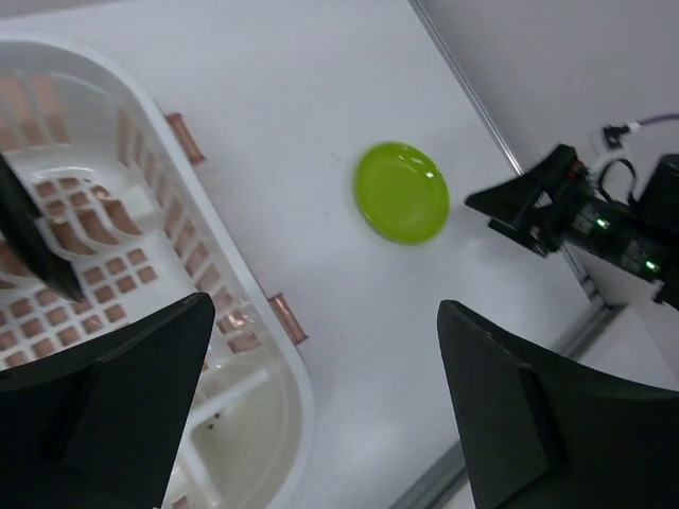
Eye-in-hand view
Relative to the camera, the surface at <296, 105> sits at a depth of 57.0 cm.
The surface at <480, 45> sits 72.7 cm from the camera.
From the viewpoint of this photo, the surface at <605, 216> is 42.9 cm away.
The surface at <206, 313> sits 14.8 cm from the camera.
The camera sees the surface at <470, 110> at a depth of 70.1 cm.
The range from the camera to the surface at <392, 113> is 63.2 cm.
